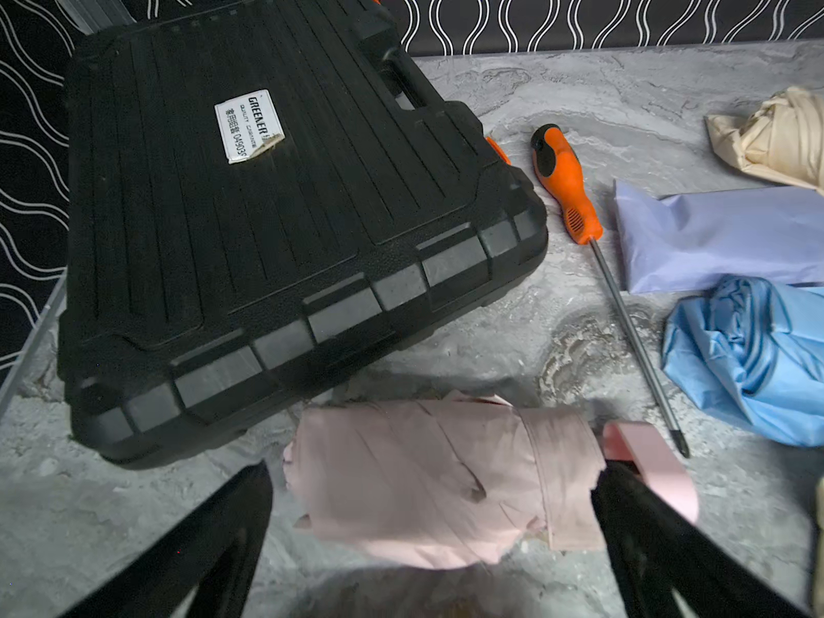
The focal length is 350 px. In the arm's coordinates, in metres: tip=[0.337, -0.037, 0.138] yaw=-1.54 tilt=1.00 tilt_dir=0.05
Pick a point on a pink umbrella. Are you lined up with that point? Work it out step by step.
Pink umbrella: pixel (442, 481)
Going straight down, the gripper lands at: (439, 496)
Gap right in the image: about 0.001 m
Gap up in the image: about 0.006 m
Image right, in the arm's axes = (cos(yaw), sin(yaw)) = (cos(-1.54), sin(-1.54)) = (0.031, -1.000)
Image up, in the arm's axes = (-sin(yaw), cos(yaw)) = (1.000, 0.031)
Move = gap right * image right + gap up * image up = 0.001 * (0.031, -1.000) + 0.006 * (1.000, 0.031) = (0.006, -0.001) m
Goal = tip + move = (0.337, -0.037) + (0.006, -0.001) = (0.343, -0.038) m
Distance to move = sqrt(0.006^2 + (-0.001)^2) = 0.006 m
Lined up (within 0.02 m)? 0.006 < 0.02, so yes
